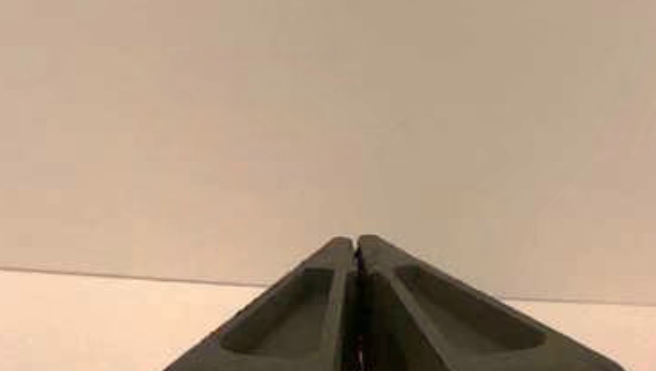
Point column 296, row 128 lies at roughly 21.7 inches from the camera.
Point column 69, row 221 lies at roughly 23.7 inches from the camera.
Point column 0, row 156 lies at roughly 22.5 inches from the camera.
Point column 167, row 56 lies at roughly 20.6 inches from the camera.
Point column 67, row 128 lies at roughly 21.9 inches from the camera.
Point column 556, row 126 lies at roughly 21.6 inches from the camera.
